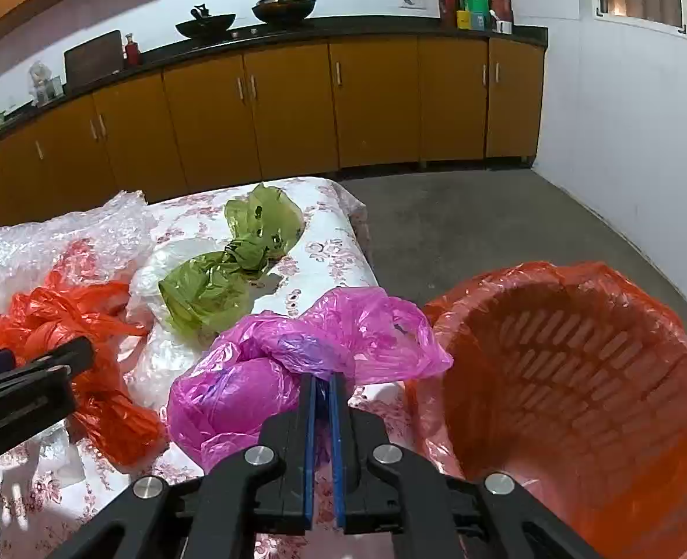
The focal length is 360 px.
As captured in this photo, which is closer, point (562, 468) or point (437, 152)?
point (562, 468)

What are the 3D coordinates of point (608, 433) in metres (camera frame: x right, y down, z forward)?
(0.294, 0.162, 0.287)

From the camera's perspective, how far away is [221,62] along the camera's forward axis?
4.257 feet

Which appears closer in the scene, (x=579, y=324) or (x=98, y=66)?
(x=579, y=324)

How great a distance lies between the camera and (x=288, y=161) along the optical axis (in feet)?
5.388

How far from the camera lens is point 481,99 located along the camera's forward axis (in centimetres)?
156.8

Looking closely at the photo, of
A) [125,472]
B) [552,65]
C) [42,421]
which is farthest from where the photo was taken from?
[552,65]

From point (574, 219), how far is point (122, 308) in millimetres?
1714

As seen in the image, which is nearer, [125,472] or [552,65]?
[125,472]

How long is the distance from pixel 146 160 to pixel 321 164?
2.820ft

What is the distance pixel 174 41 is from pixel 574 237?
227.4 centimetres

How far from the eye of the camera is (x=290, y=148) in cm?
160.1

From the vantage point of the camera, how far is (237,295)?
0.877 ft

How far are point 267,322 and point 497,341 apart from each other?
236 mm

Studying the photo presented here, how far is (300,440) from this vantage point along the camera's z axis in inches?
3.35

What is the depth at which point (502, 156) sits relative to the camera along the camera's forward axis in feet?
6.103

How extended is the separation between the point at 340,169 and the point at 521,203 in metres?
0.904

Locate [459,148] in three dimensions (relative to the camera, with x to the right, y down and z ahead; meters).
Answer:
(0.612, -0.684, 1.729)

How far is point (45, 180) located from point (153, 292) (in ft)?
6.211

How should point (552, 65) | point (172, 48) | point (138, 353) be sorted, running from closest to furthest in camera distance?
point (138, 353) < point (552, 65) < point (172, 48)

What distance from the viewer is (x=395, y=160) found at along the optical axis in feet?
5.668

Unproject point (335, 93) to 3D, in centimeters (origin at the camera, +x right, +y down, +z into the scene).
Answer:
(-2.9, -84.2, 148.0)

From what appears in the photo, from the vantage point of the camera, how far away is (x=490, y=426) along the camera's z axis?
1.185ft
